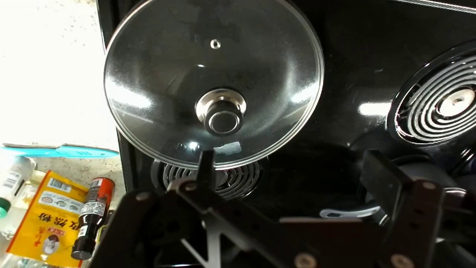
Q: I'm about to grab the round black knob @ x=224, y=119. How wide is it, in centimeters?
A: around 4.2 cm
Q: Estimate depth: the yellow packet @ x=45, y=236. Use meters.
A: around 0.482 m
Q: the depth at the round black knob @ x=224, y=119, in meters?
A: around 0.304 m
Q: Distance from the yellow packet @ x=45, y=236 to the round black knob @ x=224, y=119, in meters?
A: around 0.420 m
